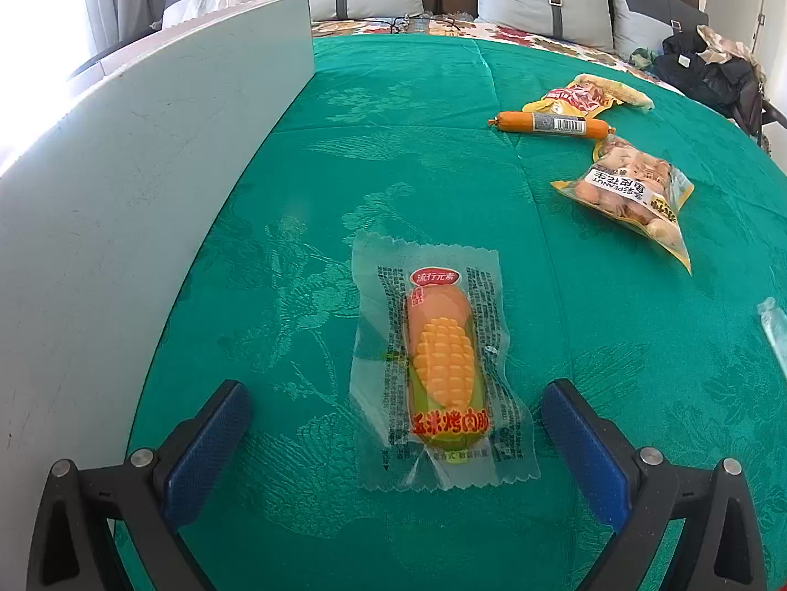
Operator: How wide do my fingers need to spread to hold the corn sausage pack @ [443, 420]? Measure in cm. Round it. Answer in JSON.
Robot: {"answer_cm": 6}
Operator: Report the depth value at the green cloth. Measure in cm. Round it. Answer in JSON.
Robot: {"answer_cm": 21}
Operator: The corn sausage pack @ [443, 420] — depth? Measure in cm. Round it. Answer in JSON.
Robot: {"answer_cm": 9}
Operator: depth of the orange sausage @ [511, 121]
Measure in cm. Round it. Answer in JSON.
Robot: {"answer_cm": 22}
